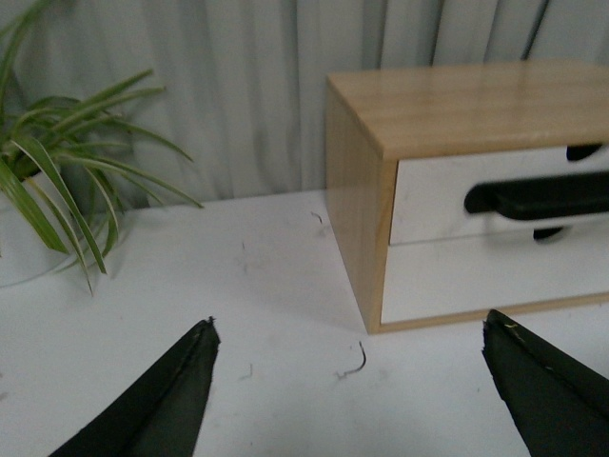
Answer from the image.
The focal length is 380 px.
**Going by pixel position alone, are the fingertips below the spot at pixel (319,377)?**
no

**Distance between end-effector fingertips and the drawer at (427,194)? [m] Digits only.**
0.227

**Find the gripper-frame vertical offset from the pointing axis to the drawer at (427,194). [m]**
down: 0.055

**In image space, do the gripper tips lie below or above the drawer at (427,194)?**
below

